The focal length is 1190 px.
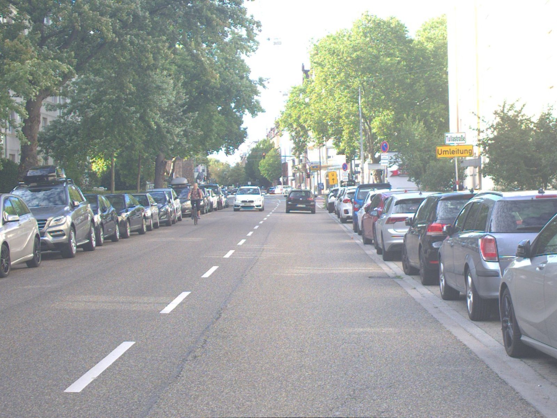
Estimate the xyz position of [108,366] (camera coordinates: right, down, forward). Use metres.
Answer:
(-1.45, 1.33, 10.18)

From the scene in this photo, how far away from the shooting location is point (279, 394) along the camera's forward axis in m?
8.86

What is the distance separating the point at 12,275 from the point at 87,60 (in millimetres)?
24417

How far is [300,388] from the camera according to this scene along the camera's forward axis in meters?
9.18

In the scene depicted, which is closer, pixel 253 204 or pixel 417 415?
pixel 417 415

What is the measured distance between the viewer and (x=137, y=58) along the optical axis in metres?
45.4

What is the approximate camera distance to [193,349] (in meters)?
11.4

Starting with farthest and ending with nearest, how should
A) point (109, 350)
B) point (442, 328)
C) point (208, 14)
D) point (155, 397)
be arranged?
point (208, 14) > point (442, 328) > point (109, 350) > point (155, 397)

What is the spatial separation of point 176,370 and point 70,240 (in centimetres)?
1733

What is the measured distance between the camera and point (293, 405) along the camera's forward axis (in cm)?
846

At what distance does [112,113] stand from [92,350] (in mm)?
52952

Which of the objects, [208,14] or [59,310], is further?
[208,14]

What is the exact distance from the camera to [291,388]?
921 centimetres

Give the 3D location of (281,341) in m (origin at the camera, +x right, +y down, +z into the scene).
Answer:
(0.03, 1.33, 12.05)

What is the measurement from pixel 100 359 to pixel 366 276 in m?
11.5

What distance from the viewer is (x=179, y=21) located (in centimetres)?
4989

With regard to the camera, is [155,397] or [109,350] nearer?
[155,397]

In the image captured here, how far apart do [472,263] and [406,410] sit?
5047mm

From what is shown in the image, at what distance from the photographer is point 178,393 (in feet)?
29.1

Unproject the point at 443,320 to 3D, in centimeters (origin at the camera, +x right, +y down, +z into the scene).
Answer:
(197, 132, 1423)

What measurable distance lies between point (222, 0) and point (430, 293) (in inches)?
1248

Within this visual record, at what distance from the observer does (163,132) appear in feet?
215

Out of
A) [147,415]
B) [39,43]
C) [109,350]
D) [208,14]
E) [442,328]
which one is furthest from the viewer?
[208,14]
